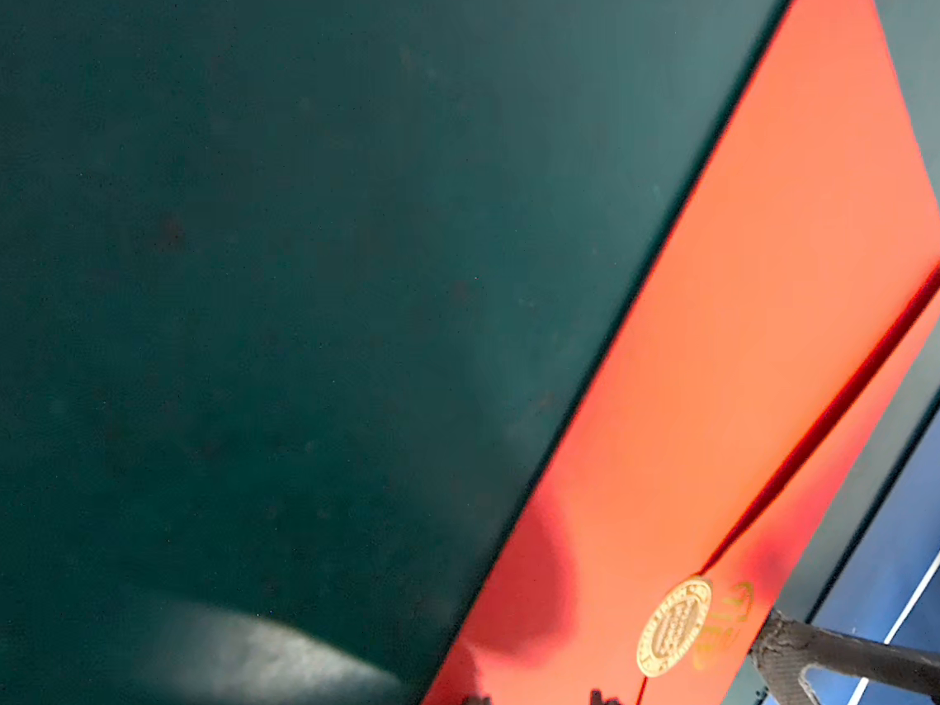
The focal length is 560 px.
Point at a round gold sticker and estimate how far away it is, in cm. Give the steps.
Location: (673, 627)
Endpoints: (644, 673), (703, 580)
Size in the image = sqrt((703 - 644)**2 + (673 - 580)**2) = 110 px
Actual size ~ 2.4 cm
Distance = focal length * actual size / size in the image = 560 * 2.4 / 110 = 12.2 cm
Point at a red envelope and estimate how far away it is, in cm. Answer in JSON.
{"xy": [799, 286], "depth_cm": 11.2}
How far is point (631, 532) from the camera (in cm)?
10.6
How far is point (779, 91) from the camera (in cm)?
8.9
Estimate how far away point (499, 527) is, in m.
0.087
